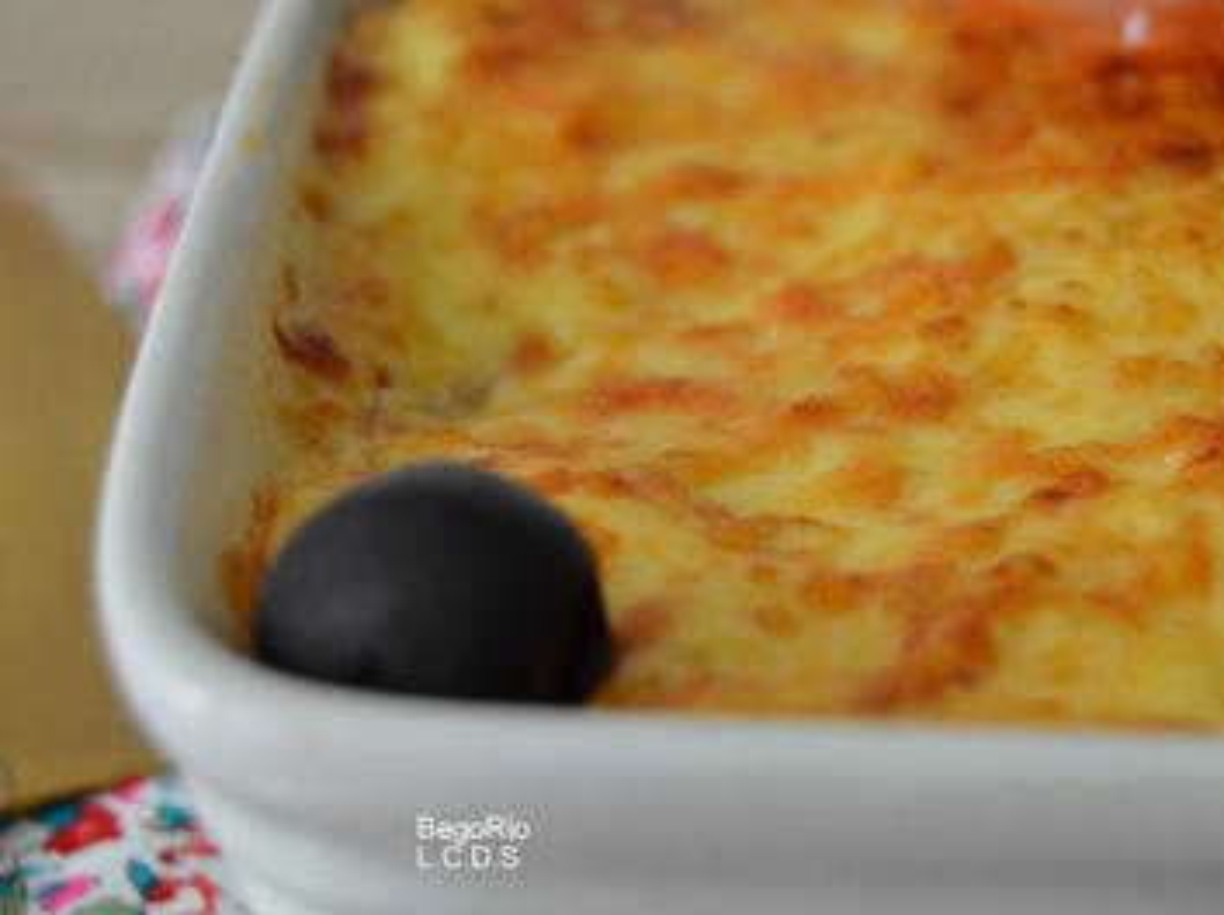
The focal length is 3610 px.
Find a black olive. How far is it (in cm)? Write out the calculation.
Position in the image: (438, 594)
Edge pixels: (265, 580), (601, 604)
Span in pixels = √((601 - 265)² + (604 - 580)²) = 337 px
Real span ≈ 2.1 cm
Depth = focal length × real span / span in pixels = 3610 × 2.1 / 337 = 22.5 cm
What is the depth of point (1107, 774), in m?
0.211
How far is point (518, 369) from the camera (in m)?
0.290
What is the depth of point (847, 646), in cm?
23.6
